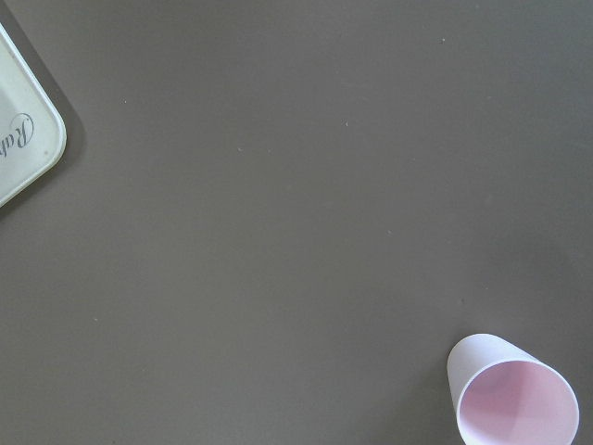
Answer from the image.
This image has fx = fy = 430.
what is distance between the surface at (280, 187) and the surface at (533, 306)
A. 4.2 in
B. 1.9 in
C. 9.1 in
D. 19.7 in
C
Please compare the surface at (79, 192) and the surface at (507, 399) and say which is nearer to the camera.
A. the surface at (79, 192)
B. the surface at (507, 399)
B
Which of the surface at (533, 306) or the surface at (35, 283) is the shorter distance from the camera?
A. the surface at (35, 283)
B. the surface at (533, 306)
B
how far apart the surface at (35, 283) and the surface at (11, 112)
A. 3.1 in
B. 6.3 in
B
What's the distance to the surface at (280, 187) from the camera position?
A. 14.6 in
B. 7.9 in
A
